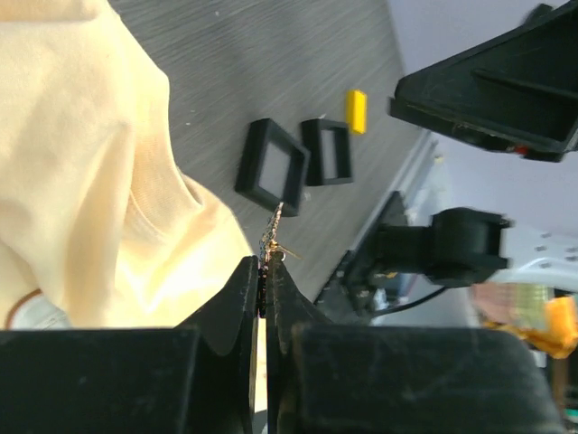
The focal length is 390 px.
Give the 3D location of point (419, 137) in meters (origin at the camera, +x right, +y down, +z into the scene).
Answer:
(0.226, -0.137, 0.691)

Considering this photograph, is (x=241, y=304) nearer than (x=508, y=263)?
Yes

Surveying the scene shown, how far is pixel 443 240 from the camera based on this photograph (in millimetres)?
453

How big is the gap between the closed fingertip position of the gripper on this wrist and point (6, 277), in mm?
124

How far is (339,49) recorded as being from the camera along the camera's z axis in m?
0.479

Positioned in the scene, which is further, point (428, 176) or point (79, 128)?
point (428, 176)

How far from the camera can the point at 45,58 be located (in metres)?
0.131

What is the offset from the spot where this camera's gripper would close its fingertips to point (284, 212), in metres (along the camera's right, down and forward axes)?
(0.007, -0.024, 0.224)

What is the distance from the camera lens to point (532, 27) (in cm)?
18.5

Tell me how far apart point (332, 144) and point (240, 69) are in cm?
15.1

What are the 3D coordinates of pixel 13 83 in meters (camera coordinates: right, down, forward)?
(-0.095, -0.046, 0.128)

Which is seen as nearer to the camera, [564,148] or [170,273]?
[564,148]

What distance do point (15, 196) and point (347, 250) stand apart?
0.392 metres

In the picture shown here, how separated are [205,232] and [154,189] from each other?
0.115 m

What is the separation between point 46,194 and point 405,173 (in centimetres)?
57.2

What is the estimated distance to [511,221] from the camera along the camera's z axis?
442 mm

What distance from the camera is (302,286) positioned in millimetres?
412

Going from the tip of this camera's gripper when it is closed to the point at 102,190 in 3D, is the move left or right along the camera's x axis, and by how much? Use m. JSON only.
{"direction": "left", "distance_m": 0.067}

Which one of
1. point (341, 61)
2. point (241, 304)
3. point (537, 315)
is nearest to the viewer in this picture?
point (241, 304)

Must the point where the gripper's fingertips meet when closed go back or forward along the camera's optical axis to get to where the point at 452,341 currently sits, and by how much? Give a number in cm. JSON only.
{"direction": "back", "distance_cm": 11.5}

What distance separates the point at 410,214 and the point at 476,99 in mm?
454

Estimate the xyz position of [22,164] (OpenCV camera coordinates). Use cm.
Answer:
(-9.7, -1.9, 13.6)

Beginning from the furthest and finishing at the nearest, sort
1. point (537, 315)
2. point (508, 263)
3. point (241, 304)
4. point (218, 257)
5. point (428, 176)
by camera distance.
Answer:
1. point (537, 315)
2. point (428, 176)
3. point (508, 263)
4. point (218, 257)
5. point (241, 304)

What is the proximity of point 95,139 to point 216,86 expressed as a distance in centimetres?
19.1

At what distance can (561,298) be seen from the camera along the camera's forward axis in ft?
4.630

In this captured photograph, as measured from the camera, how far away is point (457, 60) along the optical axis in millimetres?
197

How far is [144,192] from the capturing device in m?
0.175
